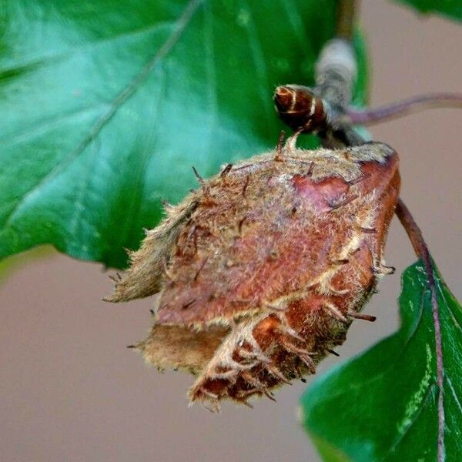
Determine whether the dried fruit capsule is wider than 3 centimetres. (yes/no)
No

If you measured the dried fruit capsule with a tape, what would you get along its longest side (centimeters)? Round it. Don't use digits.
Two centimetres

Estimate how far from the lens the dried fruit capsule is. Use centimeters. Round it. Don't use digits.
Eight centimetres

